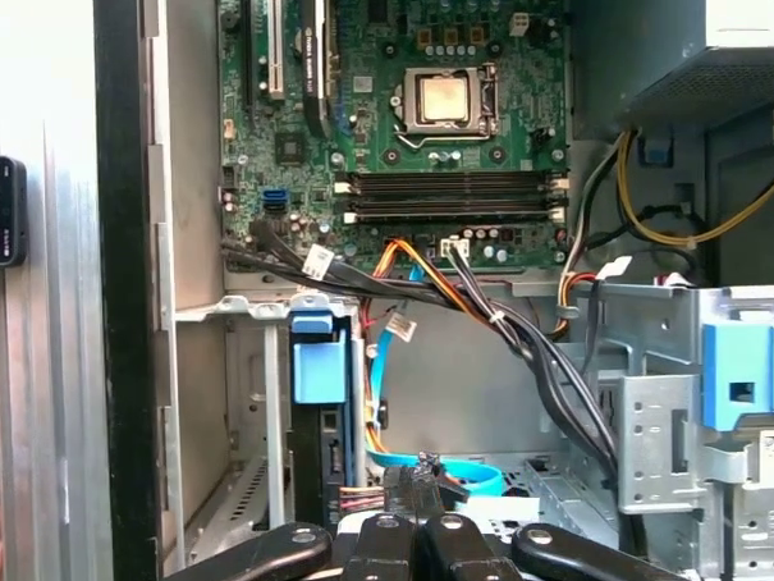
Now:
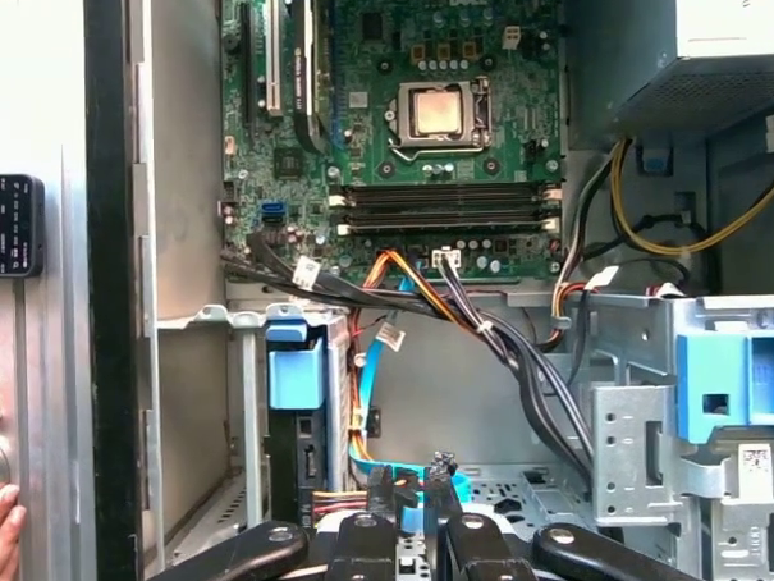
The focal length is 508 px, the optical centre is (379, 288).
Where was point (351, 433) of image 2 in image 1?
[366, 425]
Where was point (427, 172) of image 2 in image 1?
[433, 159]
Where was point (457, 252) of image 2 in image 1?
[465, 241]
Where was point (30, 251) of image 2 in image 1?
[11, 238]
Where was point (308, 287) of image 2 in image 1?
[319, 276]
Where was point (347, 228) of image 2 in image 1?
[354, 216]
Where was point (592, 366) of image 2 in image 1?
[601, 355]
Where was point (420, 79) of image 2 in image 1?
[426, 65]
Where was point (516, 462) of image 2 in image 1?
[517, 451]
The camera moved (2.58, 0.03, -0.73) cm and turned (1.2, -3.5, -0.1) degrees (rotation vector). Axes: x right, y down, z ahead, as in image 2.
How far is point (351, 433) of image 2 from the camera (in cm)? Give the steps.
Match in image 1: (366, 425)
Lens distortion: small
Without the rotation = (366, 425) rotated by (-1.2, 3.5, 0.1) degrees = (397, 437)
Parallax in x = 397 - 351 = 46 px
Pixels from centre = 397 - 379 = 18 px
Depth = (focal length * move right - pixels from centre * move ahead) / parallax = (508 * 2.58 - 18 * (-0.73)) / 46 = (1310.64 - (-13.14)) / 46 = 1323.78 / 46 = 28.8 cm
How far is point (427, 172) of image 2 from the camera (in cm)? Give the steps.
Match in image 1: (433, 159)
Lens distortion: small
Without the rotation = (433, 159) rotated by (-1.2, 3.5, 0.1) degrees = (464, 169)
Parallax in x = 464 - 427 = 37 px
Pixels from centre = 464 - 379 = 85 px
Depth = (focal length * move right - pixels from centre * move ahead) / parallax = (508 * 2.58 - 85 * (-0.73)) / 37 = (1310.64 - (-62.05)) / 37 = 1372.69 / 37 = 37.1 cm
